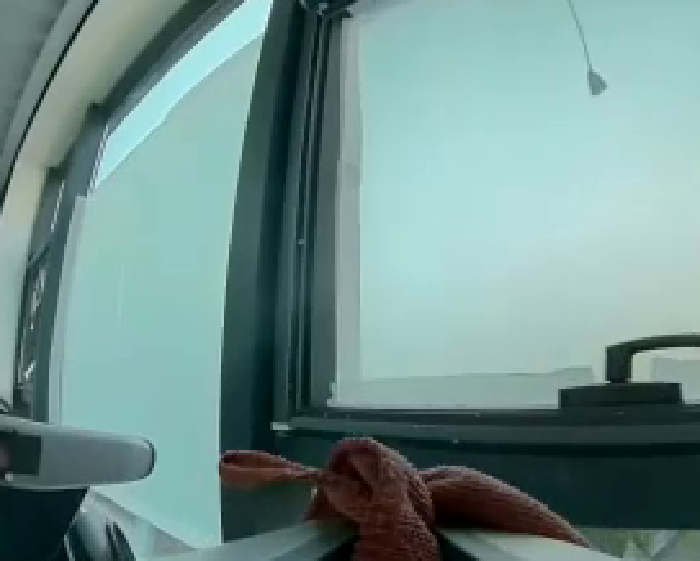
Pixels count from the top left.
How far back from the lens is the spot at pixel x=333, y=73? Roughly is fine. 0.69 m
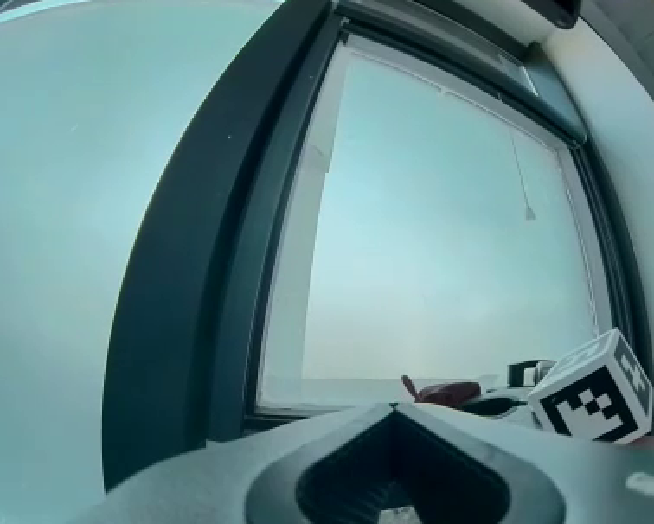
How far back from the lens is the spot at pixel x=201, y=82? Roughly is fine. 0.40 m
